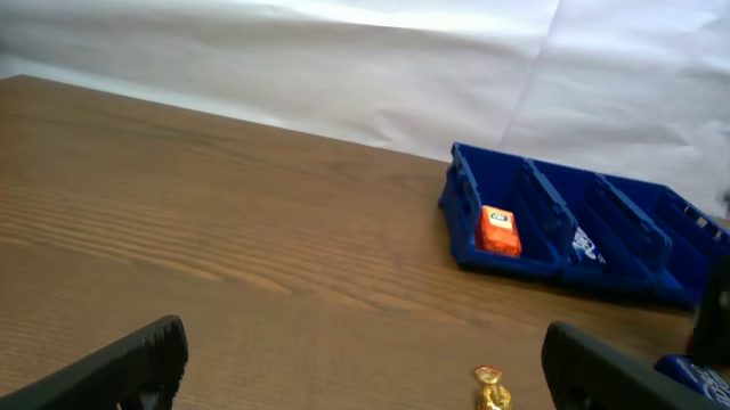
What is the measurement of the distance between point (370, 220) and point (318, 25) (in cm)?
30.1

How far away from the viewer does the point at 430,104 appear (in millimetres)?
564

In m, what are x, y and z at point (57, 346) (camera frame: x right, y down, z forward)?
(-0.200, 0.094, 0.244)

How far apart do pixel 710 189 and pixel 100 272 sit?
851 millimetres

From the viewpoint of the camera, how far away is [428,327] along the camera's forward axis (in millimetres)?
318

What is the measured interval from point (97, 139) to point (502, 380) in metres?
0.54

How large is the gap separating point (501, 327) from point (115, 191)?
41.2cm

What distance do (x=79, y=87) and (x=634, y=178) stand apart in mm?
926

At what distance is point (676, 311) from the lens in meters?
0.40

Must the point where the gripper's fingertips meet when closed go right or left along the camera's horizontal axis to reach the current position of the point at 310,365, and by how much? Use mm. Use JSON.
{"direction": "left", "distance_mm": 34}

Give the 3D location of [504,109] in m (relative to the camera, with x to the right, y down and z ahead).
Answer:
(0.223, -0.146, 0.557)

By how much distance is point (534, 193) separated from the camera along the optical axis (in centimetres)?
42.8

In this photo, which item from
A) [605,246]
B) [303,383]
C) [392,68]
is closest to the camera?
[303,383]

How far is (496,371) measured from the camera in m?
0.29

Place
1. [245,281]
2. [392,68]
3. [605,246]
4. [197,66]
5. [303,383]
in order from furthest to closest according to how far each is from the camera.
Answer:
[197,66], [392,68], [605,246], [245,281], [303,383]

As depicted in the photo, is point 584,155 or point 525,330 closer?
point 525,330

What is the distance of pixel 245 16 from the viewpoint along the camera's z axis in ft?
1.76

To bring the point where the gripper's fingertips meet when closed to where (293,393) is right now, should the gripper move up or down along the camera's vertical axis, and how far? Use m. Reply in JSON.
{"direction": "down", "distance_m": 0.091}

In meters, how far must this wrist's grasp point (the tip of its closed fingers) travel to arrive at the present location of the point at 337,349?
0.20

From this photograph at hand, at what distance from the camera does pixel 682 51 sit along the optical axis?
503 millimetres

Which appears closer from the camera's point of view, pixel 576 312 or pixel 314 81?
pixel 576 312

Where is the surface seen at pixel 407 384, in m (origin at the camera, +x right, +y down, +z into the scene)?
(0.037, 0.130, 0.269)

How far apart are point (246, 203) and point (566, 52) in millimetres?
477

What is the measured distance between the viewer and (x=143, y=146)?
0.48 metres

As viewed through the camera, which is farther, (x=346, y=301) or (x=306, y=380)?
(x=346, y=301)

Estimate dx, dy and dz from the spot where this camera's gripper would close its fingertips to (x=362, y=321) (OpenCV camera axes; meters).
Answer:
(0.004, 0.061, 0.213)

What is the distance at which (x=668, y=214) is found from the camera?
18.13 inches
